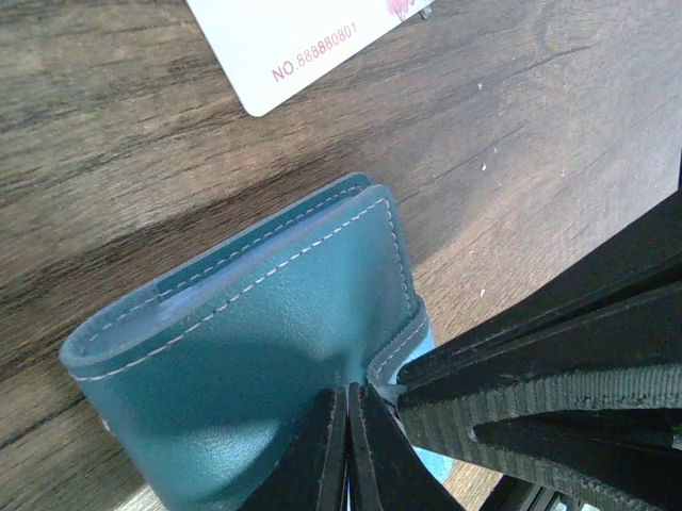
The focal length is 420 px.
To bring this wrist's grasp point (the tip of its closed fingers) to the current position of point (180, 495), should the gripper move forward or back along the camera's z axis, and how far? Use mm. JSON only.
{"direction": "back", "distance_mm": 22}

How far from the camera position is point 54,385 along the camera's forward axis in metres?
0.072

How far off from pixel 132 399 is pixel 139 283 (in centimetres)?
2.3

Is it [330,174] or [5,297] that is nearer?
[5,297]

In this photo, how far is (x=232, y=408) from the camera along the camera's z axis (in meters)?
0.077

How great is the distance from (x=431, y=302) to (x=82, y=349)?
0.346 feet

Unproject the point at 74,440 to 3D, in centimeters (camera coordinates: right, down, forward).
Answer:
(-5.0, 3.3, 7.6)

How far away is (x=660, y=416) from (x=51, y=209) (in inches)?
4.97

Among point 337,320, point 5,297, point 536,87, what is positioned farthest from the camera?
point 536,87

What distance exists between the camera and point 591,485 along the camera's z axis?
8.0 cm

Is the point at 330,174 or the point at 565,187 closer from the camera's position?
the point at 330,174

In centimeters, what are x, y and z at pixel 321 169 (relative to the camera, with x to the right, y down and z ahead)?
(-0.6, -2.2, 10.1)

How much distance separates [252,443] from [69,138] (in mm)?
63

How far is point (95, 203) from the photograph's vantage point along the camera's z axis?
71mm

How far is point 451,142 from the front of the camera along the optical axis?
133mm

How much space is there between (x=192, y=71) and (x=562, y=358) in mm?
84

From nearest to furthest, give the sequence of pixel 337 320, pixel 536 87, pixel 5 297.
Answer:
pixel 5 297 < pixel 337 320 < pixel 536 87

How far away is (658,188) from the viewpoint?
320 mm

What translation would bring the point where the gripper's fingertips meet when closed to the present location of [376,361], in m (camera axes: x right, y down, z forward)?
(0.007, -0.009, 0.008)

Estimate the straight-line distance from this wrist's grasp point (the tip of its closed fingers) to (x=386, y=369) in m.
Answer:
0.014

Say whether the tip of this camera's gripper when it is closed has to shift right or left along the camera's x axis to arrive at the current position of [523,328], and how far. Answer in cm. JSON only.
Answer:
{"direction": "right", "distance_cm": 3.5}

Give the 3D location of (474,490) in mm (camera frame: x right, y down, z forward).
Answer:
(63, 113, 202)

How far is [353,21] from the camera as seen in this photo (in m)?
0.098

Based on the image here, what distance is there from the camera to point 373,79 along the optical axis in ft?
0.349

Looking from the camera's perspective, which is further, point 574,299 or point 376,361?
point 376,361

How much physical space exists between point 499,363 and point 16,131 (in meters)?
0.090

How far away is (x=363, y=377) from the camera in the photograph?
0.335 feet
